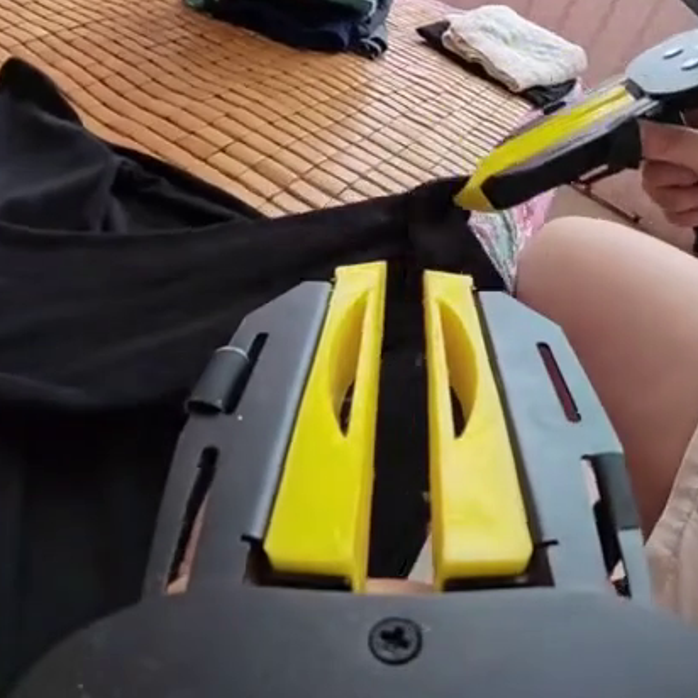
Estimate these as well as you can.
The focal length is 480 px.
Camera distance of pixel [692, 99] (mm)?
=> Pixel [692, 99] appears at a camera distance of 174 mm.
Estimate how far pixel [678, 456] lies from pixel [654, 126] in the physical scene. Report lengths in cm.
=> Pixel [678, 456] lies at a distance from pixel [654, 126] of about 21.3 cm.
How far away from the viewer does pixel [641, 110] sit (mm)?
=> Looking through the camera, pixel [641, 110] is about 188 mm away.
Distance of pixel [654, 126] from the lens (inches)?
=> The range from the camera to pixel [654, 126] is 7.6 in.
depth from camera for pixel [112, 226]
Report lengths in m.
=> The depth of pixel [112, 226] is 0.329 m.
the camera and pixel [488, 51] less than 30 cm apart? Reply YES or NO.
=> NO
